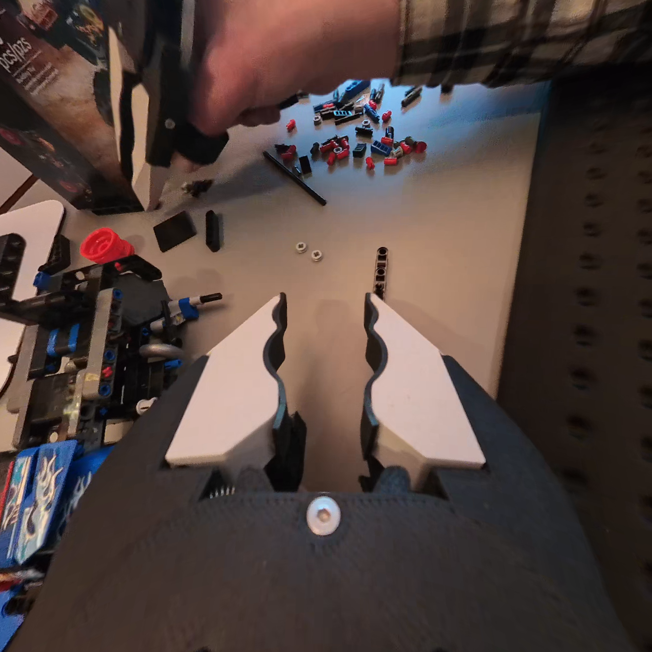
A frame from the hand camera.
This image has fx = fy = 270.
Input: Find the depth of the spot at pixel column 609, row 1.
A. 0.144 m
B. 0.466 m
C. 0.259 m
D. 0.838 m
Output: A
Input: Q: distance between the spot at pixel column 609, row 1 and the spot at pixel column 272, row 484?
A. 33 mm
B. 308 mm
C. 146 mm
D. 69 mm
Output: B
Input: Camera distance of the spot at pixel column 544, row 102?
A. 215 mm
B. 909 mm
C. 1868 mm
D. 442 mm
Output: A
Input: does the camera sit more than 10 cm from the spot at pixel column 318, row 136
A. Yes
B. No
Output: A
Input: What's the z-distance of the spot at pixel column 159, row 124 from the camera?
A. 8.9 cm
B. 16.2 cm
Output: B
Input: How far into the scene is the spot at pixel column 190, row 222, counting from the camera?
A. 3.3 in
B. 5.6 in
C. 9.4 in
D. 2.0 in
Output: C
